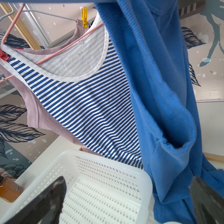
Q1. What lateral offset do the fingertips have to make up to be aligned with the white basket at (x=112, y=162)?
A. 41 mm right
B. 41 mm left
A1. B

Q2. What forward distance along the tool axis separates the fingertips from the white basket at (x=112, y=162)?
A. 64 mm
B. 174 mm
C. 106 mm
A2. B

